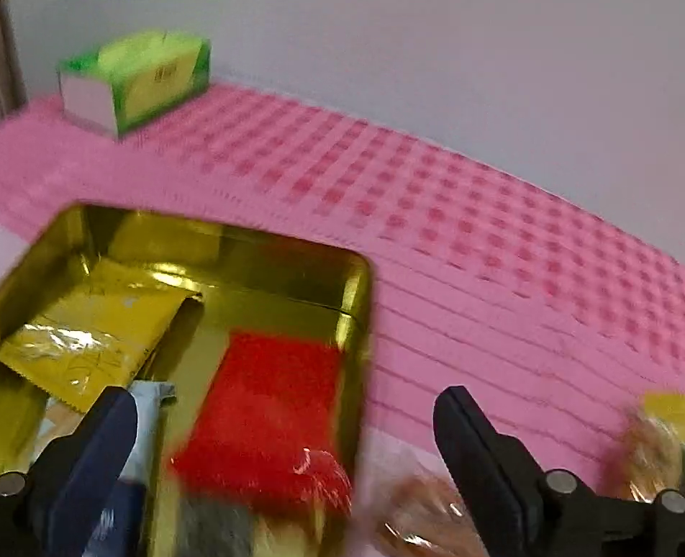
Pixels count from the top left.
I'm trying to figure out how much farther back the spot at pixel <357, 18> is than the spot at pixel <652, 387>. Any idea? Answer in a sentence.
From the viewpoint, the spot at pixel <357, 18> is farther than the spot at pixel <652, 387> by approximately 5 inches.
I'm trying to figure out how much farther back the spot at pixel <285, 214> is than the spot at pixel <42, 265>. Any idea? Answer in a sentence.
From the viewpoint, the spot at pixel <285, 214> is farther than the spot at pixel <42, 265> by approximately 4 inches.
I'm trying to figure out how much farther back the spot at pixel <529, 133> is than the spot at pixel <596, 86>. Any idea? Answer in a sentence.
From the viewpoint, the spot at pixel <529, 133> is farther than the spot at pixel <596, 86> by approximately 2 inches.
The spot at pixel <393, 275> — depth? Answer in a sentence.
The z-distance from the camera to the spot at pixel <393, 275> is 11 inches.
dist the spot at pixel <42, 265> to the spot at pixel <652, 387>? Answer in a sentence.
In the real scene, the spot at pixel <42, 265> and the spot at pixel <652, 387> are separated by 16 inches, point to point.
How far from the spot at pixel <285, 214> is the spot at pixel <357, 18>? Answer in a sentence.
The spot at pixel <357, 18> and the spot at pixel <285, 214> are 9 inches apart.
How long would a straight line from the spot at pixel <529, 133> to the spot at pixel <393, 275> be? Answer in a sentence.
As the crow flies, the spot at pixel <529, 133> to the spot at pixel <393, 275> is 9 inches.
